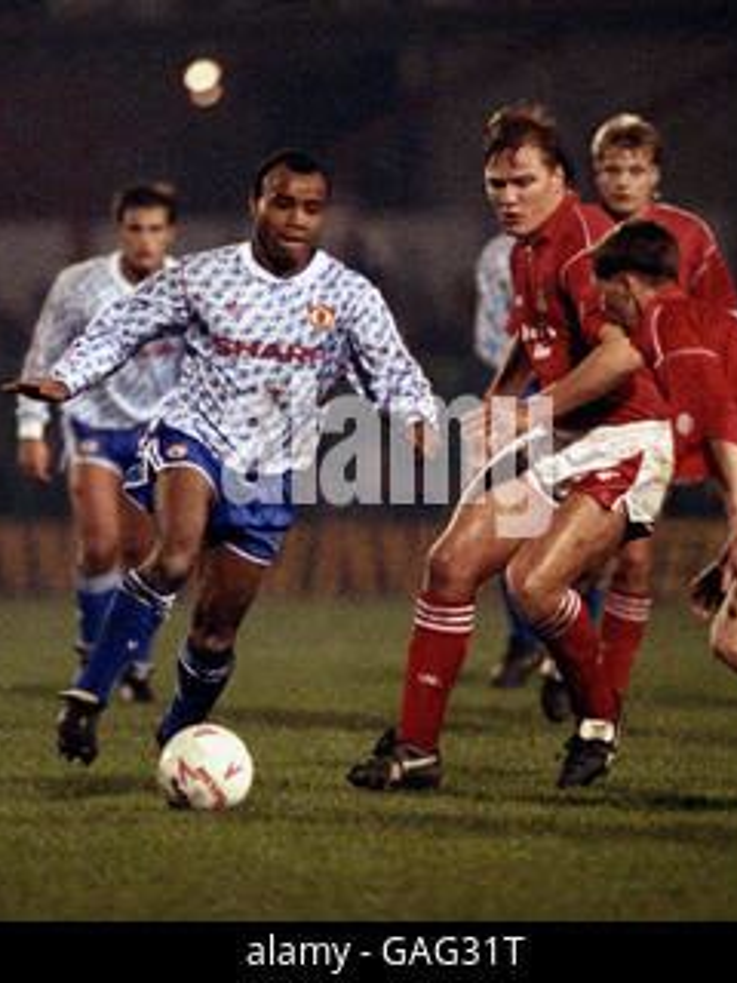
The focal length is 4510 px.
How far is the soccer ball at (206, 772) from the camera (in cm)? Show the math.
Opposite edges: (157, 766), (255, 766)
Physical size ≈ 29.9 cm
Size in pixels = 255 − 157 = 98 px
Depth = focal length × physical size ÷ size in pixels = 4510 × 29.9 ÷ 98 = 1376.0 cm
